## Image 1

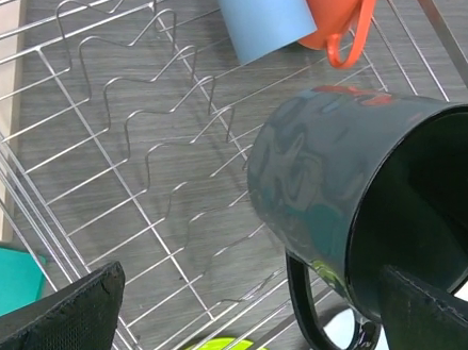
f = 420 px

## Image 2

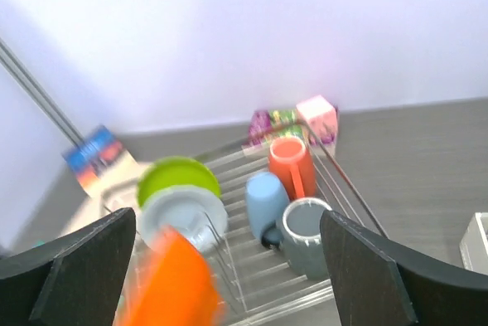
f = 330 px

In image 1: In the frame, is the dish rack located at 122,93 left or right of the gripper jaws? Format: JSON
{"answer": "left"}
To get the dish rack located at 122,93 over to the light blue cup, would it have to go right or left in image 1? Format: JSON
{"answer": "right"}
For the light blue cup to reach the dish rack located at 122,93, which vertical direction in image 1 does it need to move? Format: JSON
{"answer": "down"}
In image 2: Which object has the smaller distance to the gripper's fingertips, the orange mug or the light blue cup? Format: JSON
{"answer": "light blue cup"}
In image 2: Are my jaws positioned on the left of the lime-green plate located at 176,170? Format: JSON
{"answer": false}
